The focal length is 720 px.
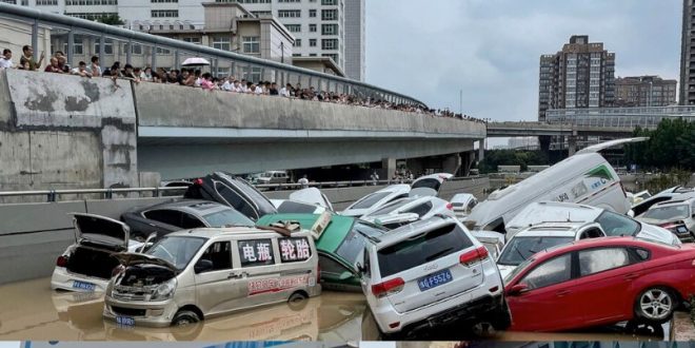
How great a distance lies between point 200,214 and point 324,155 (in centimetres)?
1782

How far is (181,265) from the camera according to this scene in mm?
10289

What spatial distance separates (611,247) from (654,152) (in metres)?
76.0

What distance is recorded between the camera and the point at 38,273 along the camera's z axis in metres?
15.1

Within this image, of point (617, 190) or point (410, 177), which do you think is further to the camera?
point (410, 177)

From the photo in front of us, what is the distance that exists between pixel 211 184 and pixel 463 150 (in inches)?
2005

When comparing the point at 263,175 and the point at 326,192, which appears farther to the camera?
the point at 263,175

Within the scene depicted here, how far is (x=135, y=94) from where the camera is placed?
19.3 m

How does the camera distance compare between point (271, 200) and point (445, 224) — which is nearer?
point (445, 224)

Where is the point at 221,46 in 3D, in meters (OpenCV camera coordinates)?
(-12.88, -12.99, 73.38)

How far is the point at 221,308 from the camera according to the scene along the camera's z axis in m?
10.5

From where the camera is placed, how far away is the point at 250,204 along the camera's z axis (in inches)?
666

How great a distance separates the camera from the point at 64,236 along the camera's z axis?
15828 millimetres

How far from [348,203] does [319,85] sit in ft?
32.7

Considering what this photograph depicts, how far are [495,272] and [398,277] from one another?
1173 mm

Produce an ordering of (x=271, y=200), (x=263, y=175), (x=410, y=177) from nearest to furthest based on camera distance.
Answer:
1. (x=271, y=200)
2. (x=410, y=177)
3. (x=263, y=175)

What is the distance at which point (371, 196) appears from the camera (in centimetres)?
2361

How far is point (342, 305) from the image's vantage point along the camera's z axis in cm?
1201

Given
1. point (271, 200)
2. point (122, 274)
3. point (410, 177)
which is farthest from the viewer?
point (410, 177)

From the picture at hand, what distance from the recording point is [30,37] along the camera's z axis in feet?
68.2

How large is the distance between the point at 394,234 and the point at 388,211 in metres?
11.1

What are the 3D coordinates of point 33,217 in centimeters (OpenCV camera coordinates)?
(-666, 93, 1519)

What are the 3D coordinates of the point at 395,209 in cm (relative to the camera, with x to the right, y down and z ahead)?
(136, 100, 2036)
